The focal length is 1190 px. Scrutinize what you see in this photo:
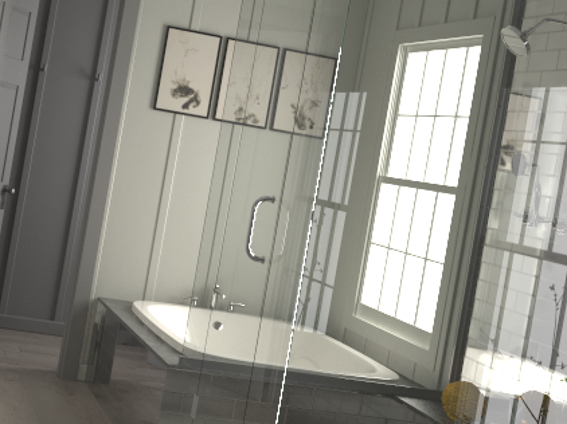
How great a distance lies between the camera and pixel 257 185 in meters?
4.21

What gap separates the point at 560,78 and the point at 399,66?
55 centimetres

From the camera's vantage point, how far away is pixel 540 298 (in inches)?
154

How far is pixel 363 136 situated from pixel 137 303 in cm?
274

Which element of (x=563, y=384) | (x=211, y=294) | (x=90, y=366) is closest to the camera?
(x=563, y=384)

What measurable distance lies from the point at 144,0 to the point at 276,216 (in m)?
2.71

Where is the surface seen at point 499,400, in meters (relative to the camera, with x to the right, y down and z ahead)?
(0.68, 0.60, 3.90)

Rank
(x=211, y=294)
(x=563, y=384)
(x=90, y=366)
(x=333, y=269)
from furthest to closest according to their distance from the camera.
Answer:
(x=90, y=366) → (x=211, y=294) → (x=563, y=384) → (x=333, y=269)

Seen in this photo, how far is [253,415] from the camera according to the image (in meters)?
3.88

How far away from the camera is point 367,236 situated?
3.71 m

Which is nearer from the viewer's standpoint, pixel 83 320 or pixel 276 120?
pixel 276 120

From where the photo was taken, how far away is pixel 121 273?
641 centimetres

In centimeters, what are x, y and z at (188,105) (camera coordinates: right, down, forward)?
(-51, -58, 643)

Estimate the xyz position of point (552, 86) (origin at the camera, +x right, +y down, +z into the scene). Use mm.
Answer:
(845, -400, 3865)

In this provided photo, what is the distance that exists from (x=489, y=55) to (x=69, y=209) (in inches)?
171

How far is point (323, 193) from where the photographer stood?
365 cm

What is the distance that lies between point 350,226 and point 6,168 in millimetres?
3629

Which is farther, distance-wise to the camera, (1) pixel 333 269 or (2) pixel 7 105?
(2) pixel 7 105

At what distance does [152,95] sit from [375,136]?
2.89 m

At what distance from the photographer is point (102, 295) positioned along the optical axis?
6387 millimetres

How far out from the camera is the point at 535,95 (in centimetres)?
385

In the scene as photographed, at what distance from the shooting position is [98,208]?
249 inches

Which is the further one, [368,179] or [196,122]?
[196,122]
